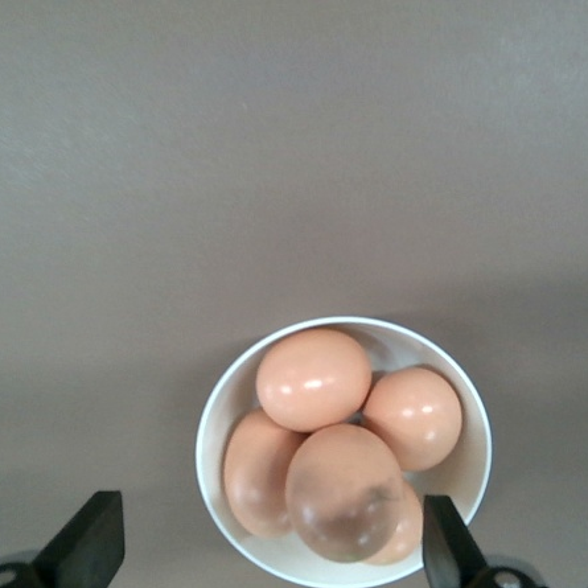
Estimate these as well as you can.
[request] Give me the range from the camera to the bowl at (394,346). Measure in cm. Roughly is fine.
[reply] About 23 centimetres.
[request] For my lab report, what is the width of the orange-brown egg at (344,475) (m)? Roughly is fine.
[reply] About 0.04 metres.
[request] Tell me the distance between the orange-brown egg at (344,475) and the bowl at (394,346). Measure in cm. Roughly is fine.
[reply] About 7 centimetres.
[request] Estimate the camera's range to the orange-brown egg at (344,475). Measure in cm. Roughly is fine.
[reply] About 18 centimetres.
